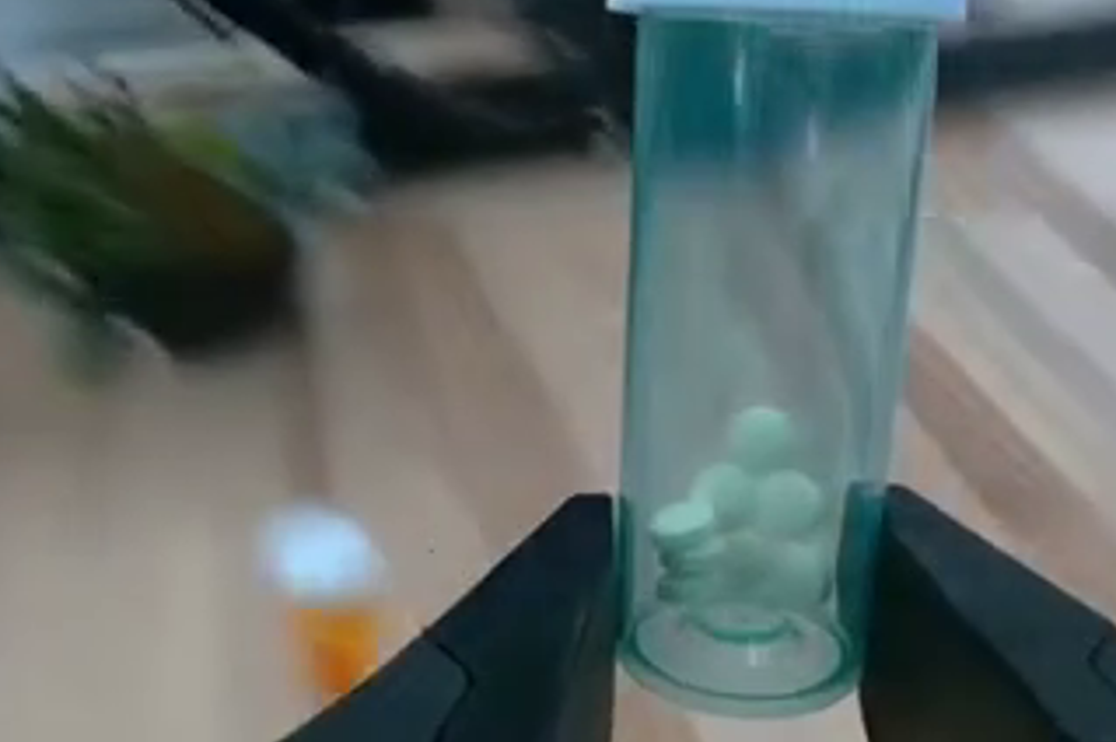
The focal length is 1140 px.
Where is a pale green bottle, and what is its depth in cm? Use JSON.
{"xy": [771, 309], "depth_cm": 9.1}
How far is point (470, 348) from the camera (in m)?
0.483
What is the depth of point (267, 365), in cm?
46.9
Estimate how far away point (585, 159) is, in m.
0.604
